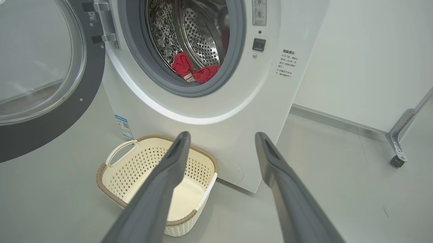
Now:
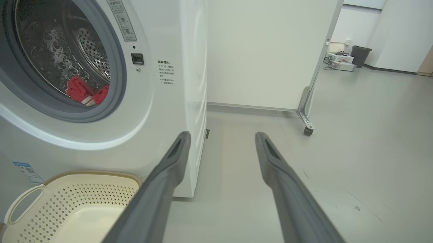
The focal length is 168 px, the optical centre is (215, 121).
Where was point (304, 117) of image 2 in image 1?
[396, 144]
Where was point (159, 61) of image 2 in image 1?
[284, 50]
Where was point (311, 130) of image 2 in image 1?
[402, 162]
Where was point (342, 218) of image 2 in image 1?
out of view
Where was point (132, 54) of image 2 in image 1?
[255, 39]
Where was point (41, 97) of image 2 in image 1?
[153, 66]
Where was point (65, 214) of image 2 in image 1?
[144, 170]
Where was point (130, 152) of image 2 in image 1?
[215, 133]
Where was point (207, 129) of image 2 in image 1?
hidden
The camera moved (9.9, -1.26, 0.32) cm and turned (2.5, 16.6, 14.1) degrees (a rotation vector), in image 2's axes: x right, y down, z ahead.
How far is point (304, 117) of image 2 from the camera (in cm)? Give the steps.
In image 1: (396, 144)
Lens distortion: too large to triangulate
Estimated depth ~ 94.1 cm
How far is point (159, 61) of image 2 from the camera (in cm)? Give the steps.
In image 1: (284, 50)
Lens distortion: small
With the camera's turn undone = (284, 50) rotated by (-2.5, -16.6, -14.1) degrees = (215, 54)
Shift in x = 215 - 159 = 56 px
Pixels from centre = 215 - 215 = 0 px
Depth = (focal length * move right - pixels from centre * move ahead) / shift = (168 * 9.9 - 0 * 0.32) / 56 = (1663.2 - 0) / 56 = 1663.2 / 56 = 29.7 cm
